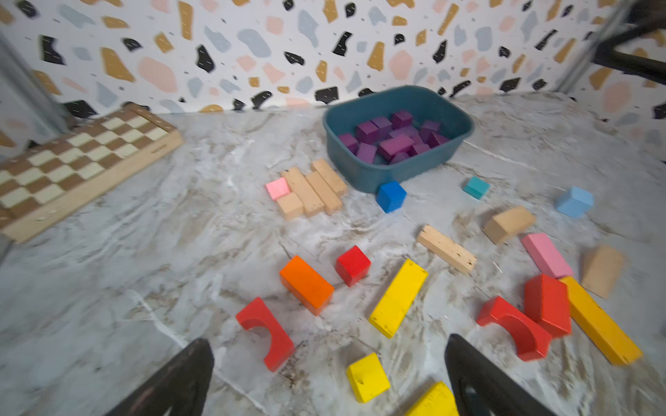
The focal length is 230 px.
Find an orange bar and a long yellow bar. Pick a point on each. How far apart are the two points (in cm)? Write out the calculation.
Orange bar: pixel (304, 282), depth ≈ 24.9 cm
Long yellow bar: pixel (387, 317), depth ≈ 24.8 cm
Offset across the image ≈ 9.5 cm
Depth offset = 24.9 − 24.8 = 0.1 cm
Total distance = √(offset across the image² + depth offset²) = √(9.5² + 0.1²) = 9.5 cm
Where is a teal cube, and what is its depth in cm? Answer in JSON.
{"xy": [477, 187], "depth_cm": 37.4}
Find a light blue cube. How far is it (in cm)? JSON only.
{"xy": [574, 204], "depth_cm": 35.5}
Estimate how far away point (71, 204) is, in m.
0.306
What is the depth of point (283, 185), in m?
0.345
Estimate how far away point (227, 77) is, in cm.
46.4
